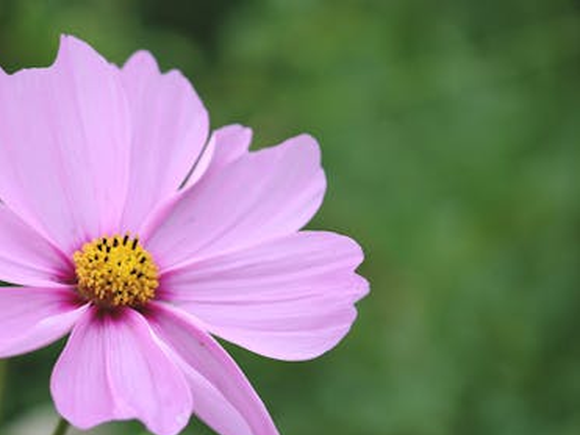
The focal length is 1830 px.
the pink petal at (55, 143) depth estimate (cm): 26.3
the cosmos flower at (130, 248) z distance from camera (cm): 26.9
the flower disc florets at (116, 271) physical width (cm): 1.3
